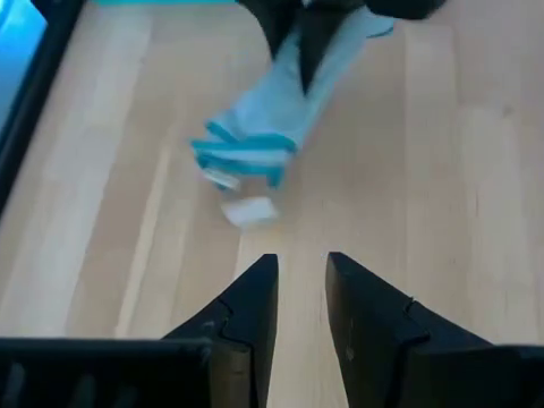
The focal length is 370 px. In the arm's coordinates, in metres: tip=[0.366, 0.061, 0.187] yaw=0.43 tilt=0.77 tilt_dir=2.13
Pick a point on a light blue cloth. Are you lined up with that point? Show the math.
Light blue cloth: pixel (257, 132)
Going straight down, the gripper lands at: (312, 331)
Gap right in the image ≈ -0.033 m
Gap up in the image ≈ 0.134 m
Image right, in the arm's axes = (cos(yaw), sin(yaw)) = (cos(0.43), sin(0.43)) = (0.909, 0.417)
Image up, in the arm's axes = (-sin(yaw), cos(yaw)) = (-0.417, 0.909)
Move = gap right * image right + gap up * image up = -0.033 * (0.909, 0.417) + 0.134 * (-0.417, 0.909) = (-0.086, 0.108) m
New position = tip + move = (0.366, 0.061) + (-0.086, 0.108) = (0.280, 0.169) m
Length of the move = sqrt((-0.086)^2 + 0.108^2) = 0.138 m
Lined up (within 0.02 m)? 0.138 >= 0.02, so no
